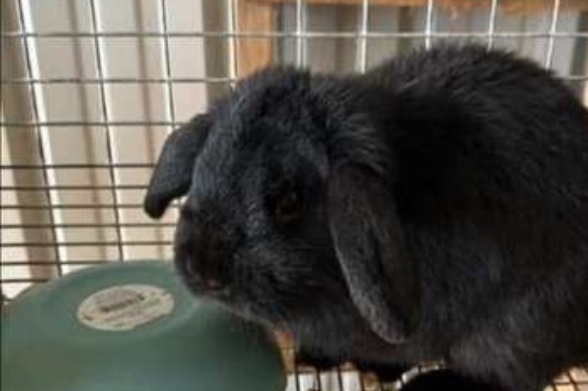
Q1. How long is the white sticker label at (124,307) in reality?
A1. 4.8cm

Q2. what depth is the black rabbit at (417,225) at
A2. 57.5cm

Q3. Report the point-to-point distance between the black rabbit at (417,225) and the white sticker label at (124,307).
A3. 15.7cm

